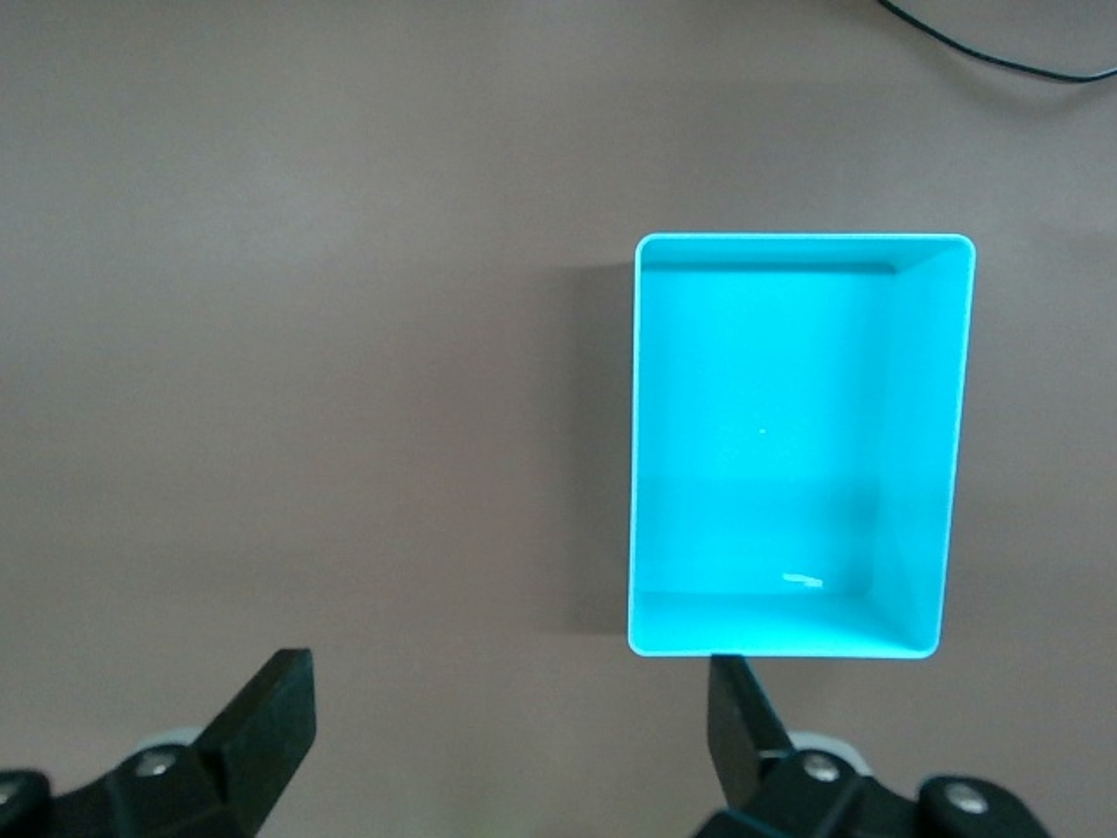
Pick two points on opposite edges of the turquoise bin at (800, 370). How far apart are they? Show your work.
Real size ≈ 25.4 cm
Edge pixels: (631, 441), (956, 447)
Size in the image = √((956 - 631)² + (447 - 441)²) = 325 px
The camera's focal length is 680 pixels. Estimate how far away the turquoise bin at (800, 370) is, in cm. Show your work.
Depth = focal length · real size / size in the image = 680 · 25.4 / 325 = 53.1 cm
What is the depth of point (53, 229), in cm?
58.4
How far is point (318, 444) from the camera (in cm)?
60.6
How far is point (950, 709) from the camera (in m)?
0.63
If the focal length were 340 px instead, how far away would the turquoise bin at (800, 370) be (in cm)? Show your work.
Depth = focal length · real size / size in the image = 340 · 25.4 / 325 = 26.6 cm
